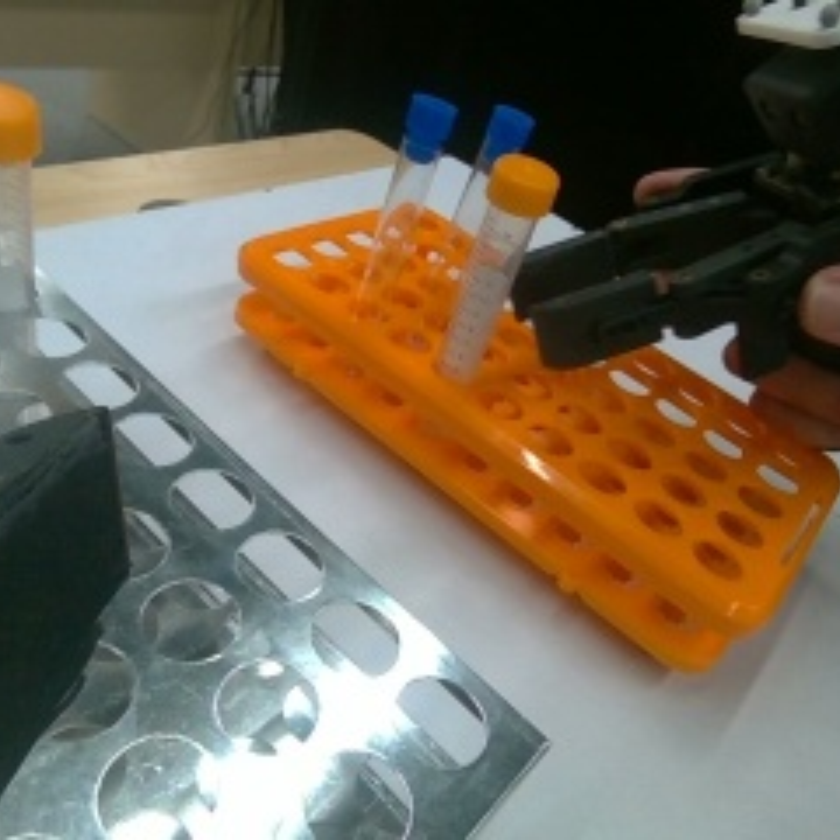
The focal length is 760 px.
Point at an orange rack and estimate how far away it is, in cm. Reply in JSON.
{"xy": [649, 495], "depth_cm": 25.9}
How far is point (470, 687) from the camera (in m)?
0.15
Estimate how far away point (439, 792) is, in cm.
13.5
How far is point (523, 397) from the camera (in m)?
0.29
